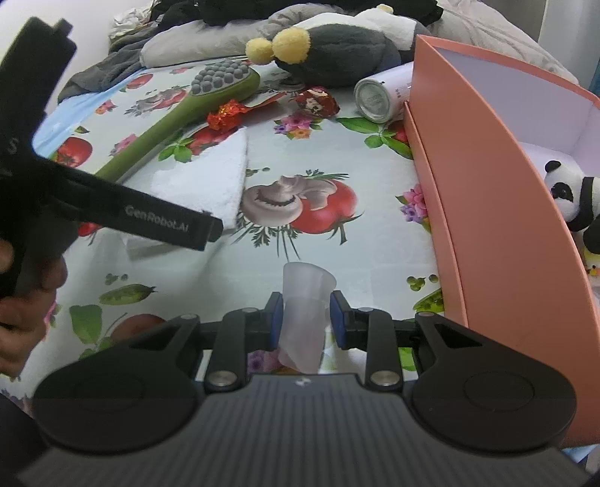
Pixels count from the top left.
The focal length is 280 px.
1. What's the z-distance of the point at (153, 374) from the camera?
Roughly 5.7 centimetres.
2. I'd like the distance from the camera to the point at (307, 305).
Roughly 14.8 centimetres.
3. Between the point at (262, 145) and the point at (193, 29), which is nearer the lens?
The point at (262, 145).
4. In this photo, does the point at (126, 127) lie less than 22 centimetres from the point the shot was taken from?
No.
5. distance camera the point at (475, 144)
Roughly 13.6 centimetres.
